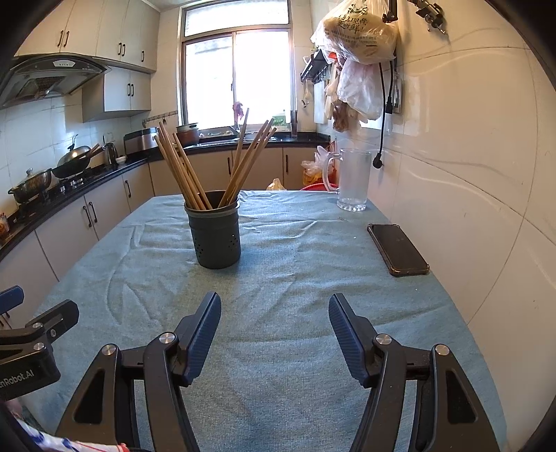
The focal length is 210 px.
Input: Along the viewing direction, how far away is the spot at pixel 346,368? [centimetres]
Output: about 17.6 centimetres
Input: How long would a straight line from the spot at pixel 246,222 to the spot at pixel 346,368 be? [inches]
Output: about 13.9 inches
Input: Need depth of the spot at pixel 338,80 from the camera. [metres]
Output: about 0.785 metres
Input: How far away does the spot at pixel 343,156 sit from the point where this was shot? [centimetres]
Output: about 47.7 centimetres
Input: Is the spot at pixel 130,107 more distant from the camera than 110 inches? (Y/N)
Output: N
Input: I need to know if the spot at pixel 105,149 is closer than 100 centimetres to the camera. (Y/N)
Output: N
